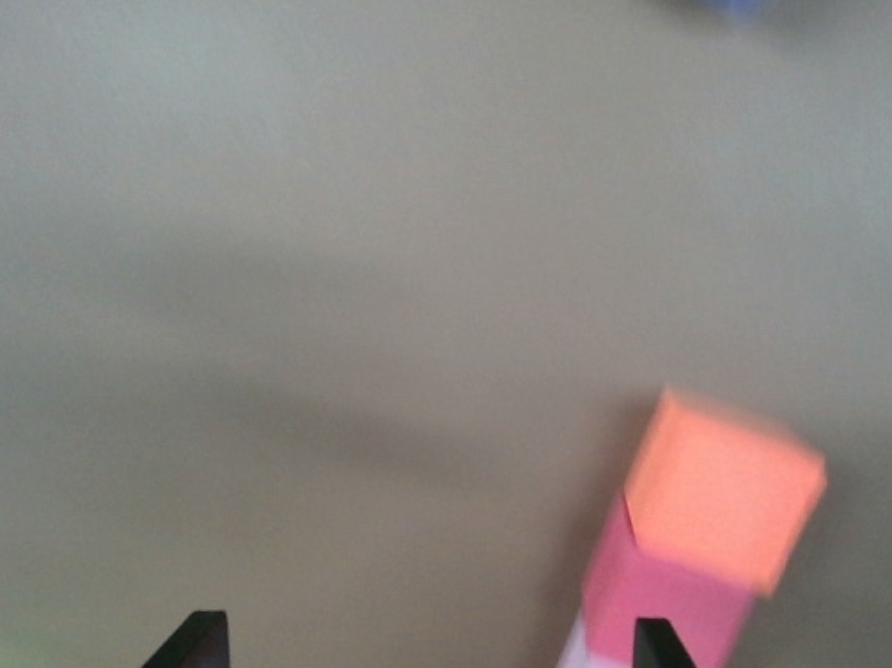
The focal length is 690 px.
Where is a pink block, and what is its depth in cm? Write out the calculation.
Position in the image: (630, 583)
Opposite edges: (592, 566), (738, 634)
Apparent size = √((738 - 592)² + (634 - 566)²) = 161 px
Real size ≈ 7.8 cm
Depth = focal length × real size / apparent size = 690 × 7.8 / 161 = 33.4 cm
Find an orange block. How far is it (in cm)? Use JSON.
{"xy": [724, 489], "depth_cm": 29.8}
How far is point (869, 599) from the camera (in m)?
0.355
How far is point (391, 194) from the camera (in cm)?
34.6
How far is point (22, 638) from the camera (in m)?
0.425
